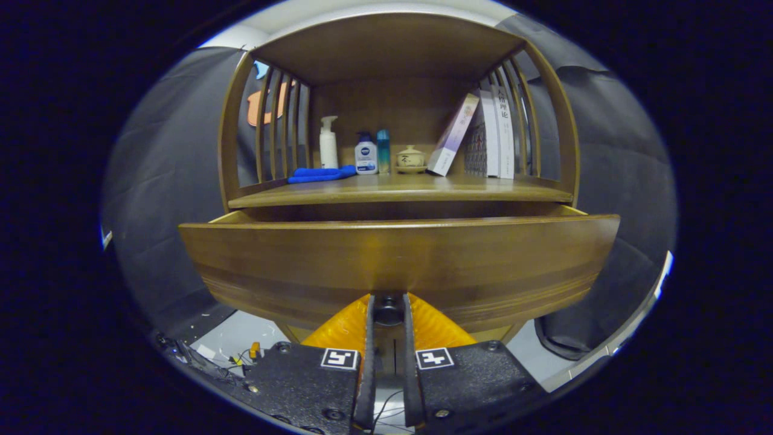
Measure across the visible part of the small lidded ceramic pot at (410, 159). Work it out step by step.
Actual size ≈ 7.6 cm
Edges: (396, 159), (426, 159)
Size in pixels = 426 − 396 = 30 px
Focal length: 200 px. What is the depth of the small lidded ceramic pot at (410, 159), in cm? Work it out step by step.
Depth = focal length × actual size ÷ size in pixels = 200 × 7.6 ÷ 30 = 50.7 cm
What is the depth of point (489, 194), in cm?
20.6
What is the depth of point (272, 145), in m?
0.34
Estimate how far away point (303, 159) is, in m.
0.50
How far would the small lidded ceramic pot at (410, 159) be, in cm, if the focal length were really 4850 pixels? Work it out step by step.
Depth = focal length × actual size ÷ size in pixels = 4850 × 7.6 ÷ 30 = 1228.7 cm
